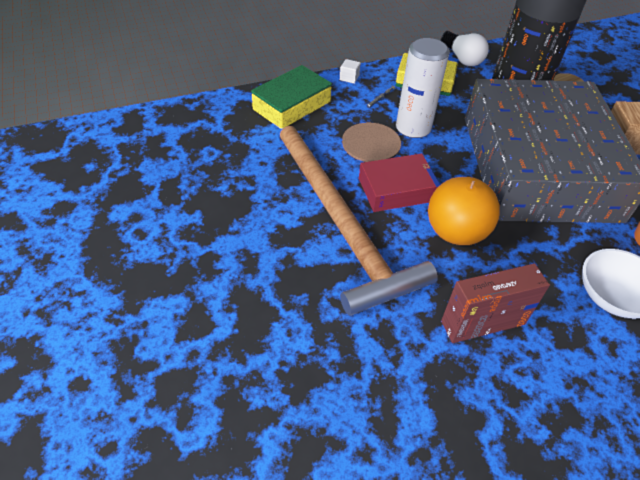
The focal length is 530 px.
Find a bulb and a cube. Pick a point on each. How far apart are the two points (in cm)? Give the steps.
Bulb: pixel (467, 47), depth ~ 88.7 cm
Cube: pixel (349, 71), depth ~ 86.4 cm
Gap across the image ~ 20.3 cm
Depth gap = 88.7 - 86.4 = 2.3 cm
Distance = sqrt(gap across the image**2 + depth gap**2) = sqrt(20.3**2 + 2.3**2) = 20.4 cm
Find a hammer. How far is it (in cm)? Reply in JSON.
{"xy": [357, 239], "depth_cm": 62.9}
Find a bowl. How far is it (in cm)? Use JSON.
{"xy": [614, 281], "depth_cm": 62.7}
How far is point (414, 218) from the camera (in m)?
0.69
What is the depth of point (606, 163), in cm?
65.9
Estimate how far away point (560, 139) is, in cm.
68.7
